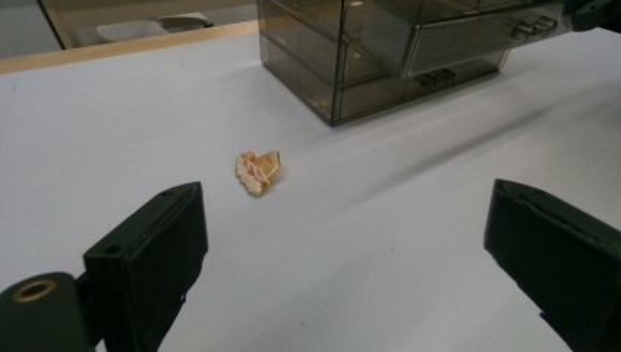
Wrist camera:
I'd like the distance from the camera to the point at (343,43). Close to 9 in.
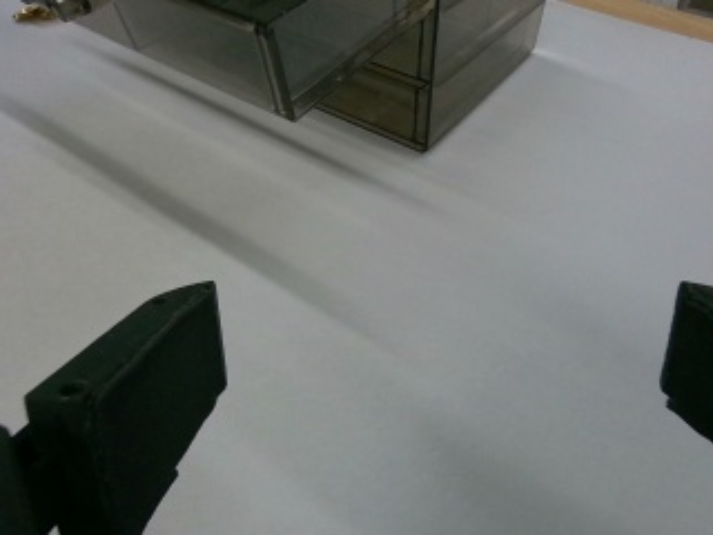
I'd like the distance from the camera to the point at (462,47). Close to 9 in.
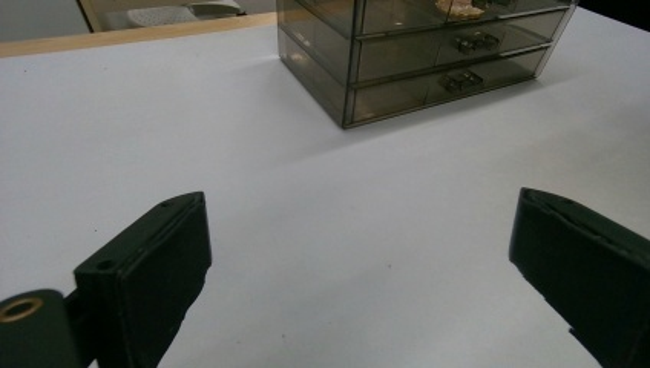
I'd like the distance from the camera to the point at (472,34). Close to 10 in.
